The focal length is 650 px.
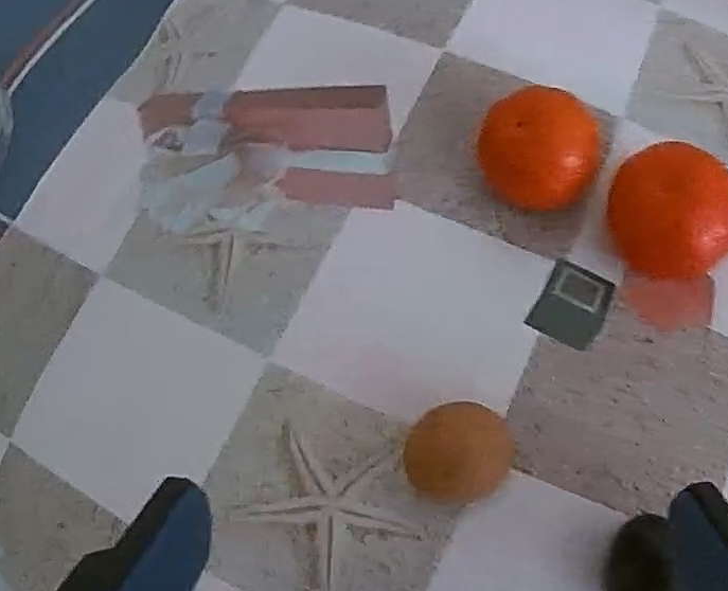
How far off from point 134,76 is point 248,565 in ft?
0.59

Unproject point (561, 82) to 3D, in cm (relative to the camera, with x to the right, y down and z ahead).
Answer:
(6.7, -7.4, 20.9)

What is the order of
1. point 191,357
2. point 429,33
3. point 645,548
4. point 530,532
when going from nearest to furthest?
point 645,548, point 530,532, point 191,357, point 429,33

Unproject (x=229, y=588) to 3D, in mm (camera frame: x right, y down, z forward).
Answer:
(-37, 77, 159)

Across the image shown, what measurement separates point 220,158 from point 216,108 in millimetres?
22

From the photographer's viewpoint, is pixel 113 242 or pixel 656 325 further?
pixel 113 242

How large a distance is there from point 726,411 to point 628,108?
107mm

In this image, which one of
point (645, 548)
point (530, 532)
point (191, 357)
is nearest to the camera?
point (645, 548)

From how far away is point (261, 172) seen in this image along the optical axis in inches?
8.20

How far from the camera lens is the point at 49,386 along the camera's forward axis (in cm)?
18.7

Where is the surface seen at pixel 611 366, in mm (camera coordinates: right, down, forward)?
(69, 20, 172)

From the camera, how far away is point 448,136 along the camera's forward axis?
206 mm

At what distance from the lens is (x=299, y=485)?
6.62 inches

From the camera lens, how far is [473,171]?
0.20 meters

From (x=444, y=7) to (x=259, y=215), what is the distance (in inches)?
4.16

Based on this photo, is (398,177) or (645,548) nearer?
(645,548)

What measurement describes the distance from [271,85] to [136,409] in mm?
120

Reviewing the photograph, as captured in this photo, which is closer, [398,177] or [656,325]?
[656,325]

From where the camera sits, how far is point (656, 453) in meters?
0.16

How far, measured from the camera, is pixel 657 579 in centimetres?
13.1

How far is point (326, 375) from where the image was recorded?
17.9cm

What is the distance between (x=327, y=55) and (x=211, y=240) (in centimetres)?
8.0

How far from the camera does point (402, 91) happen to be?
21.4 cm
